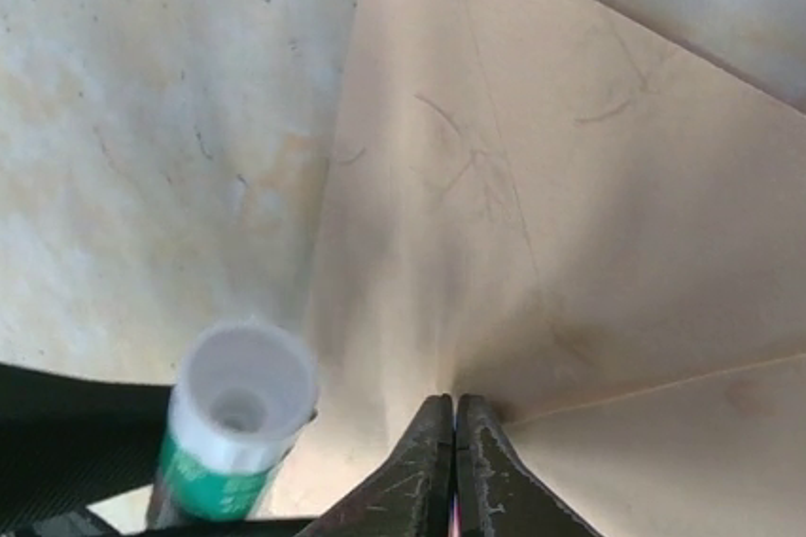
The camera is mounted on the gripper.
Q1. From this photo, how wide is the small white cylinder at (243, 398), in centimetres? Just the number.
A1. 1.8

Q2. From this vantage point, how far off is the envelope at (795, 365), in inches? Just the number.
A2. 4.2

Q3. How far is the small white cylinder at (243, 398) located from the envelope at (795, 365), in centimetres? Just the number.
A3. 7.5

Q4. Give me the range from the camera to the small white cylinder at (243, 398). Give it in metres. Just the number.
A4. 0.113

